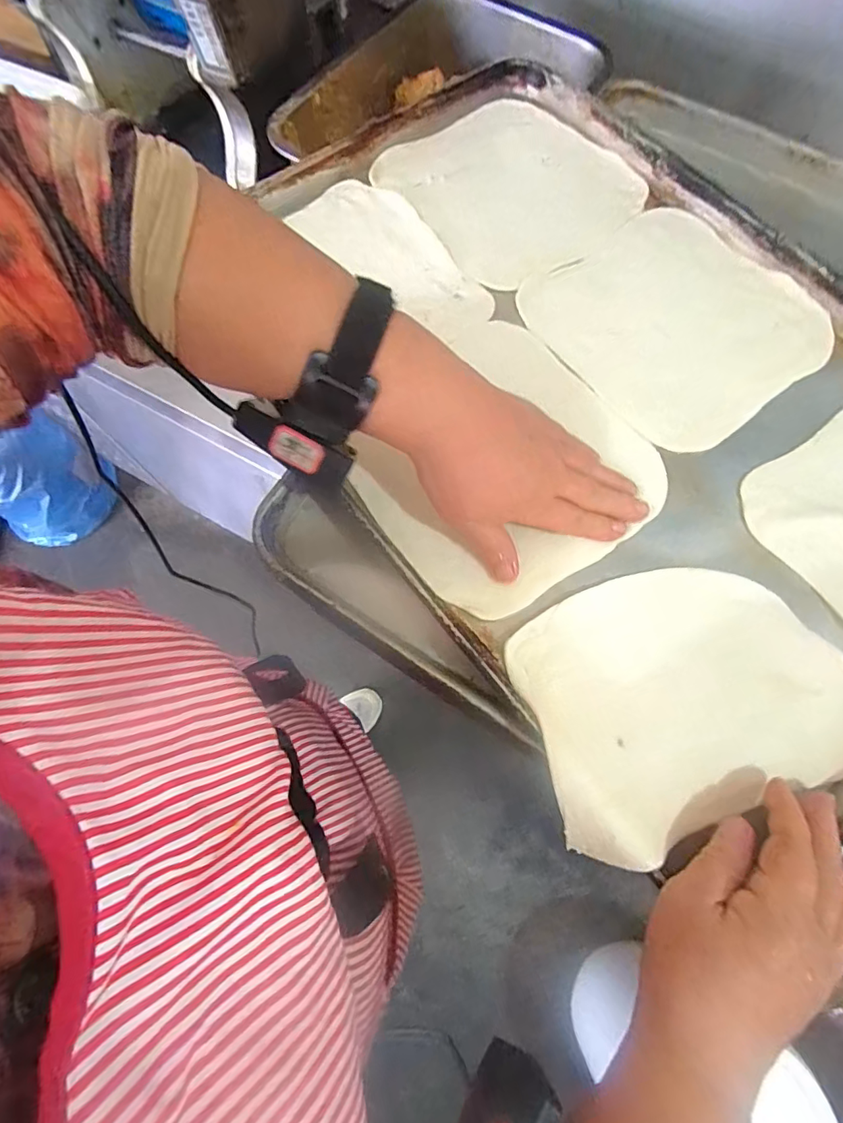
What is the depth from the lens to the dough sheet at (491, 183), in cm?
44.6
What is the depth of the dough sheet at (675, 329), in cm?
40.1
